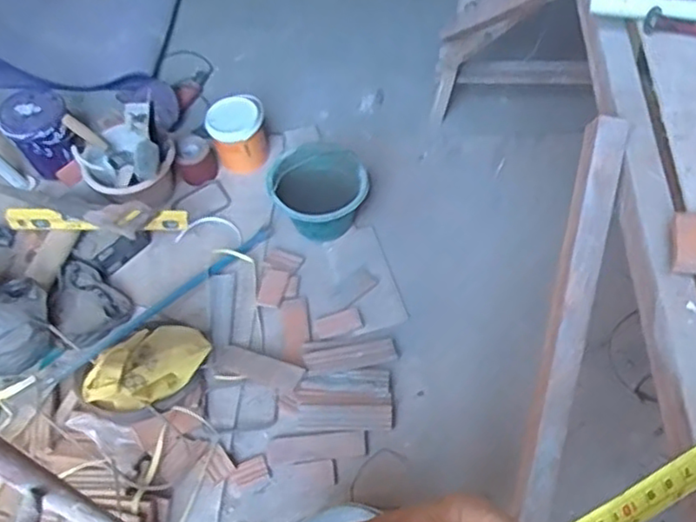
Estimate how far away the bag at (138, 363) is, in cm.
145.0
